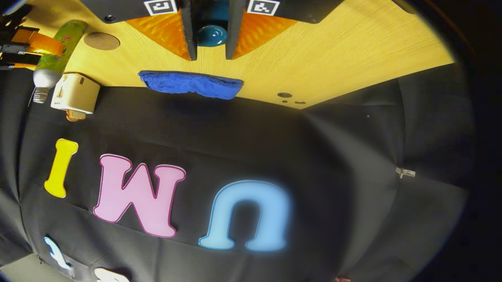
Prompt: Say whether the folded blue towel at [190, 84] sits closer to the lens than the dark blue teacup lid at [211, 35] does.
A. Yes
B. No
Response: B

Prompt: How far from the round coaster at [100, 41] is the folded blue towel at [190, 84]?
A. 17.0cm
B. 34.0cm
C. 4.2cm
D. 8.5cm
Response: B

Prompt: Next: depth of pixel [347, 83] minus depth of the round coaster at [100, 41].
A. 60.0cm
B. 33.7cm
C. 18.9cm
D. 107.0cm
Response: C

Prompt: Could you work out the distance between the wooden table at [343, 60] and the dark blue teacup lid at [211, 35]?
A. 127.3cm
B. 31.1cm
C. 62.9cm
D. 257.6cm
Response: B

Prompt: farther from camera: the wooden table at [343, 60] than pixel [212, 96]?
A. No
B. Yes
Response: A

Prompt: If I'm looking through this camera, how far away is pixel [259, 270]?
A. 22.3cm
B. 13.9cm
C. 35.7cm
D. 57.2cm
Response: D

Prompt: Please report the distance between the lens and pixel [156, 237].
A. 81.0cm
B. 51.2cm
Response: B

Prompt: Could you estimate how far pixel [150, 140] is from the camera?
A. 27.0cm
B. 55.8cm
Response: B

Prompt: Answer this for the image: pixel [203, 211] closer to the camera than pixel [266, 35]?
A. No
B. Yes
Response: A

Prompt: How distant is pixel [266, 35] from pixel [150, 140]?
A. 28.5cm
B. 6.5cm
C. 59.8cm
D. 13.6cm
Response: C

